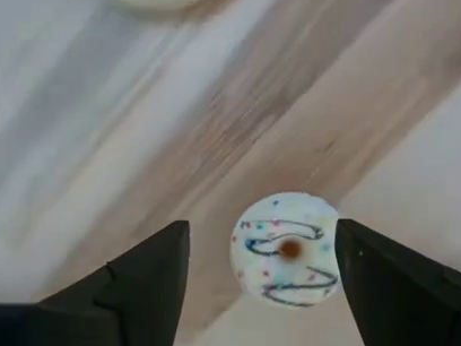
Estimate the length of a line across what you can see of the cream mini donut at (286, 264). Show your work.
Physical size ≈ 4.6 cm
Edge pixels: (283, 192), (287, 306)
Size in the image = sqrt((287 - 283)^2 + (306 - 192)^2) = 114 px
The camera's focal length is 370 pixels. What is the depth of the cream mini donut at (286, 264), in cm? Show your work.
Distance = focal length * physical size / size in the image = 370 * 4.6 / 114 = 14.9 cm
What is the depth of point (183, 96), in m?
0.15
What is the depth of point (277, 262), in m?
0.14
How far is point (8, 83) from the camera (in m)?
0.15
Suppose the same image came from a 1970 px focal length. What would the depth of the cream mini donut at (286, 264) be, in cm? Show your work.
Distance = focal length * physical size / size in the image = 1970 * 4.6 / 114 = 79.5 cm
